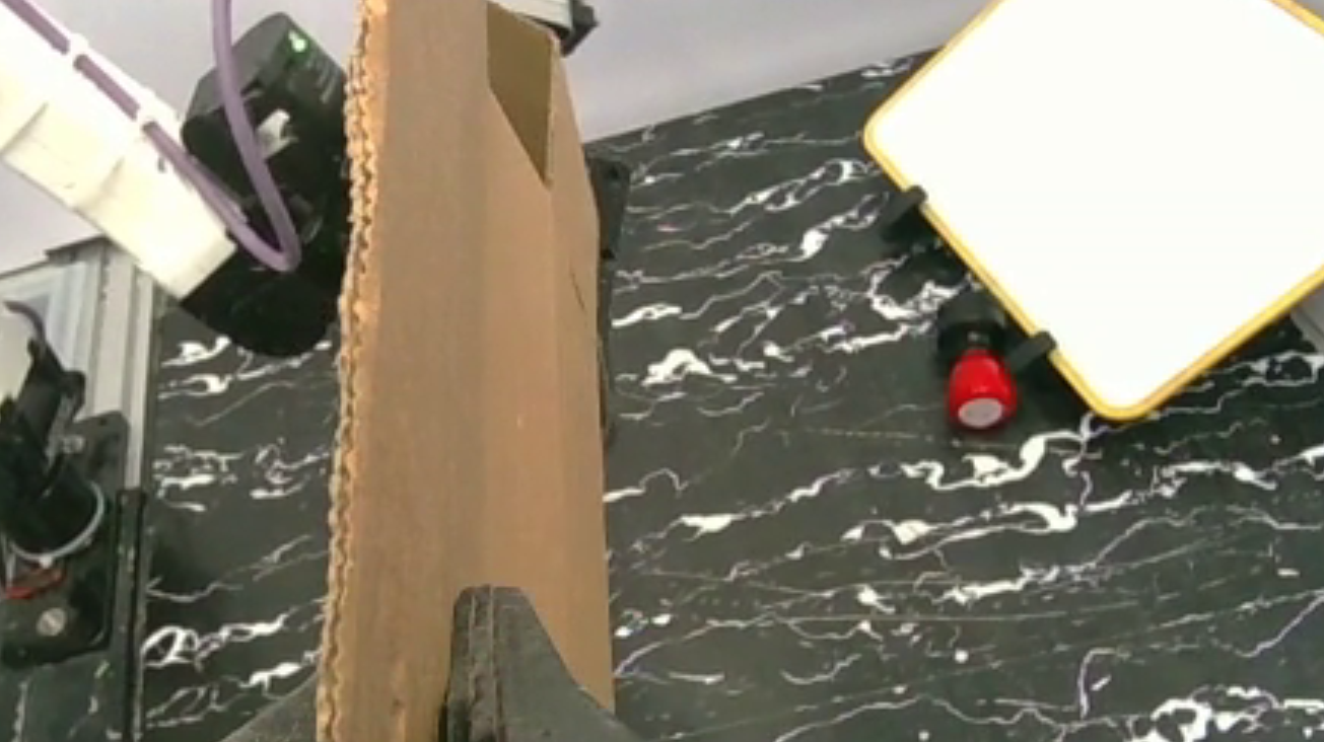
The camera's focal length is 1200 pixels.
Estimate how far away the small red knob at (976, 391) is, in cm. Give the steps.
Real size: about 4.2 cm
Endpoints: (952, 367), (1006, 421)
Apparent size = sqrt((1006 - 952)^2 + (421 - 367)^2) = 76 px
Distance from the camera = focal length * real size / apparent size = 1200 * 4.2 / 76 = 66.3 cm
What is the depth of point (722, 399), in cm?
73.8
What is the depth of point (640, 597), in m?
0.663
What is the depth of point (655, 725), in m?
0.614
